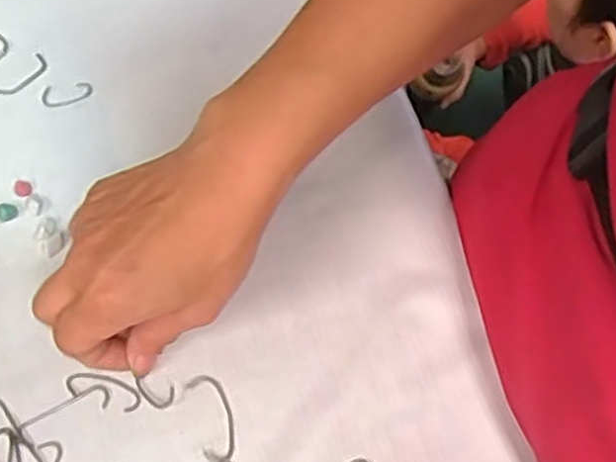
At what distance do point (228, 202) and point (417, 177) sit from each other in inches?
5.90

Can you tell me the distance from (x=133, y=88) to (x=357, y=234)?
0.514 ft

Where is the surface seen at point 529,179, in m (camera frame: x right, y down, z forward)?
(0.094, -0.022, 0.328)

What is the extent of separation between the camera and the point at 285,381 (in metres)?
0.36

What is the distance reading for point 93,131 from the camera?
0.42 meters

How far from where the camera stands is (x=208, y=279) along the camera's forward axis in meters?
0.31

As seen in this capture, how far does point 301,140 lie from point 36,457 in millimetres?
186

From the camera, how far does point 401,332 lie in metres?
0.38

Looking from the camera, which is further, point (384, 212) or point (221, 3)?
point (221, 3)

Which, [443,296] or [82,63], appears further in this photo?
[82,63]

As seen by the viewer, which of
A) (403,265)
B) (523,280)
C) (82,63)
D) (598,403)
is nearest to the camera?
(598,403)

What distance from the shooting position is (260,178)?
0.30m

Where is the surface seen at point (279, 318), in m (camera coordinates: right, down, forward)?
(-0.015, 0.044, 0.378)

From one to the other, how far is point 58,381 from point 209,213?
12.4cm

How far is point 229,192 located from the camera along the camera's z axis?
299mm

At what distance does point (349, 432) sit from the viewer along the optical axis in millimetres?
352

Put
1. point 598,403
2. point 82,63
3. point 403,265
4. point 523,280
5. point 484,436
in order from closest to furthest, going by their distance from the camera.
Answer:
1. point 598,403
2. point 523,280
3. point 484,436
4. point 403,265
5. point 82,63

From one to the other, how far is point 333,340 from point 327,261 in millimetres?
44

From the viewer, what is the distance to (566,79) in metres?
0.39

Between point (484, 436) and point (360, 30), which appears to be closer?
point (360, 30)

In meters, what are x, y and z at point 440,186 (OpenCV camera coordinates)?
(0.072, -0.024, 0.417)

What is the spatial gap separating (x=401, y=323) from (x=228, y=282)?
10.4 cm

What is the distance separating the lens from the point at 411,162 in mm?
419
